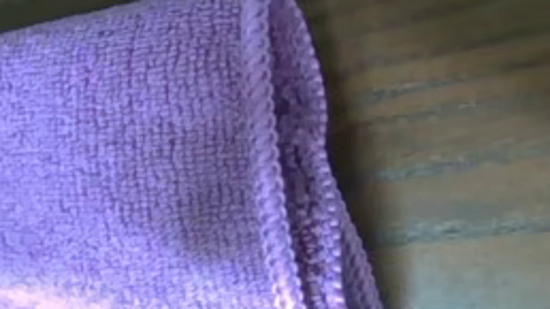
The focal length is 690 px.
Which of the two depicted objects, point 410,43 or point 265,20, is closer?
point 265,20

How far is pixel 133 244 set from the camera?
137mm

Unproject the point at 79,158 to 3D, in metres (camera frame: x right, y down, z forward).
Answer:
(-0.038, 0.001, 0.139)

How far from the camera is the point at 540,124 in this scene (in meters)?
0.138

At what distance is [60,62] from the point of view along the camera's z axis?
0.459 ft

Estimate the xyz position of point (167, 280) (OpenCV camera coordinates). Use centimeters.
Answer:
(-2.1, 2.5, 13.6)

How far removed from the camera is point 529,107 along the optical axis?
139 millimetres

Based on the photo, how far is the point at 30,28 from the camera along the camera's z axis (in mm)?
149

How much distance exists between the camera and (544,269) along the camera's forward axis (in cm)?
14.0

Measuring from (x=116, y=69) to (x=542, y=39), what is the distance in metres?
0.084

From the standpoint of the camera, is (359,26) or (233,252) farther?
(359,26)

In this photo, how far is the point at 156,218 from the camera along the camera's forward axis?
5.27 inches

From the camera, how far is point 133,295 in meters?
0.140

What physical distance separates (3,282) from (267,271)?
6.4 centimetres

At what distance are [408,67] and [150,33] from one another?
0.053 metres

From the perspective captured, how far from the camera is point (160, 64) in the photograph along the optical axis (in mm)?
131

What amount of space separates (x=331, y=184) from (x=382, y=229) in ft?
0.076

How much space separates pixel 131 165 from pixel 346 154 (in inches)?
1.83

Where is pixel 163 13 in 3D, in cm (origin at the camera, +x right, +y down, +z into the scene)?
(-2.0, -2.6, 13.2)
